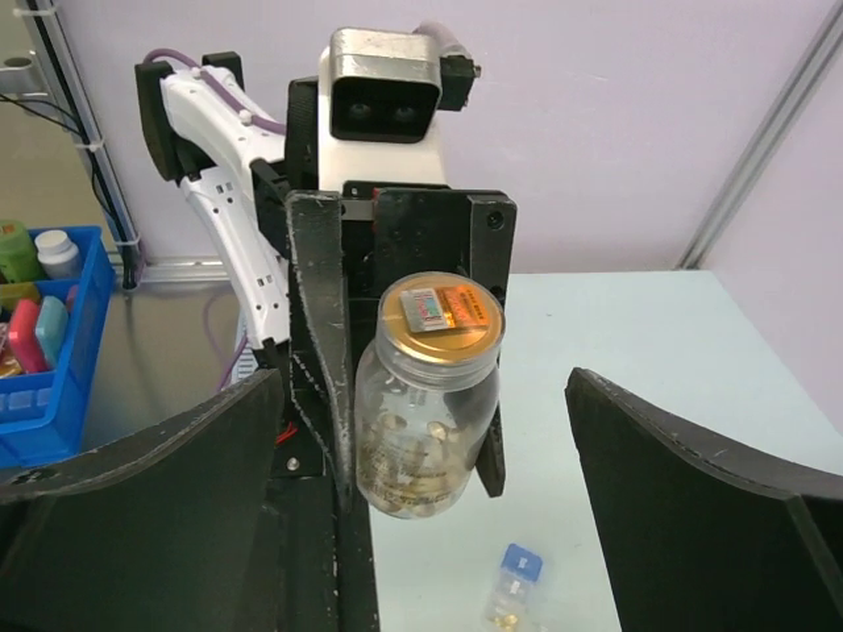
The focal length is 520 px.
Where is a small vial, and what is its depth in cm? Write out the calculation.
Location: (514, 586)
Endpoints: (495, 582), (529, 594)
Size in pixels = √((529 - 495)² + (594 - 582)²) = 36 px
True size ≈ 3.7 cm
Distance = focal length · true size / size in pixels = 520 · 3.7 / 36 = 53.4 cm
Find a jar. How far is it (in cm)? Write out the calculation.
Location: (428, 408)
Endpoints: (356, 389), (496, 401)
Size in pixels = √((496 - 356)² + (401 - 389)²) = 141 px
True size ≈ 4.9 cm
Distance = focal length · true size / size in pixels = 520 · 4.9 / 141 = 18.1 cm
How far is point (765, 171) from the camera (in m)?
0.871
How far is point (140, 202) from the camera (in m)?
0.757
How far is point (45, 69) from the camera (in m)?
0.594
